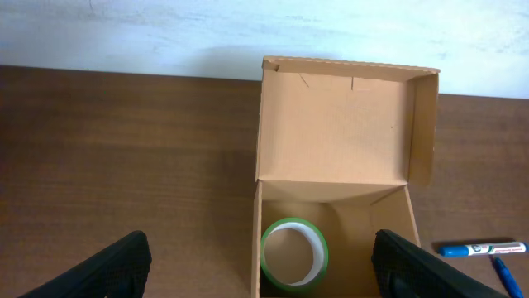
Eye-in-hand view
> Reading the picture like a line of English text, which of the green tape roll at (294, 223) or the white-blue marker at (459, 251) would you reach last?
the white-blue marker
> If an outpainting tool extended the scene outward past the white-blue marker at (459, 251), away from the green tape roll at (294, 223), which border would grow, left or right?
right
